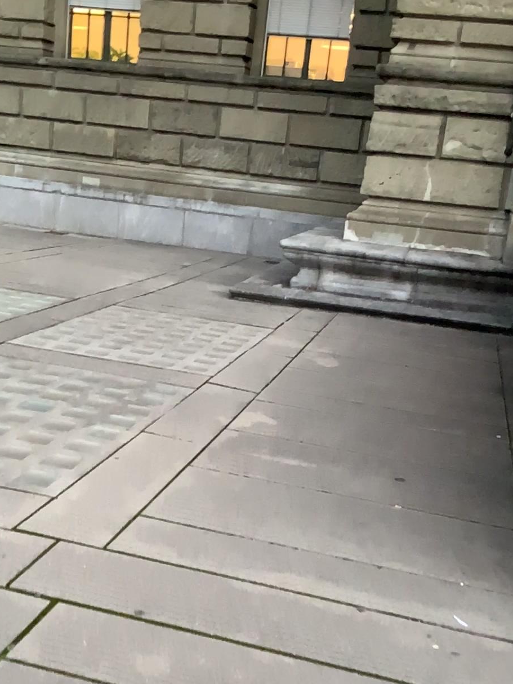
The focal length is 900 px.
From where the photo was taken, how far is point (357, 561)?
371 cm

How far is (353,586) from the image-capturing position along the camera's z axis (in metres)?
3.48

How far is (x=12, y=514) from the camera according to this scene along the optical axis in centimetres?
372

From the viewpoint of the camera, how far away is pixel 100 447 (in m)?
4.69

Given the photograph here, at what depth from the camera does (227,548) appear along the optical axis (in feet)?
12.1

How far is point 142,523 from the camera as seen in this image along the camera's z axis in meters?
3.82

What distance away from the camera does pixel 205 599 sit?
3.24m

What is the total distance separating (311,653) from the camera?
2.95 meters

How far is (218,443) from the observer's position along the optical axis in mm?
4937
